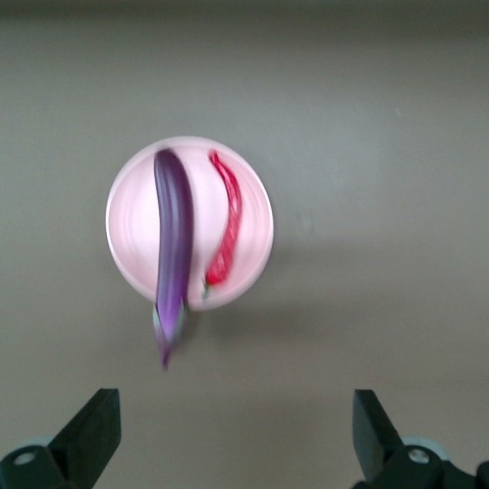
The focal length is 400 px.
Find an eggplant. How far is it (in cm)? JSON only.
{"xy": [172, 182], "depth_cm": 44.1}
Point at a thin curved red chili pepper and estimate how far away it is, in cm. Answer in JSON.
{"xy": [217, 270], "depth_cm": 48.3}
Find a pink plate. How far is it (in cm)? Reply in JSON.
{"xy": [131, 211], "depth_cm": 48.0}
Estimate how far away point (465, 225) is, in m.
0.487
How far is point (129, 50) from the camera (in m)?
0.467
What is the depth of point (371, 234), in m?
0.490
